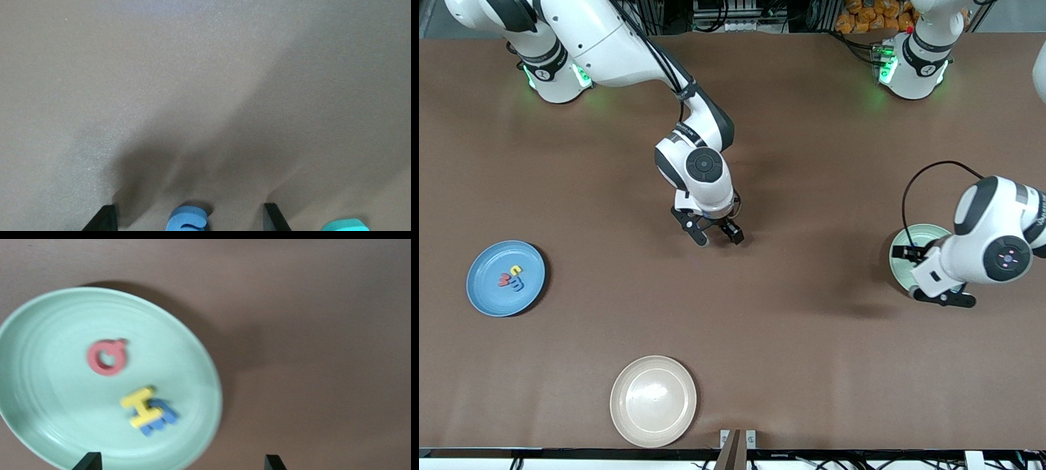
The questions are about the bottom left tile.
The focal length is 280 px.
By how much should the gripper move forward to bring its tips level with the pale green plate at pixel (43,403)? roughly 10.3 cm
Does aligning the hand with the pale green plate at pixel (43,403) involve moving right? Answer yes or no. no
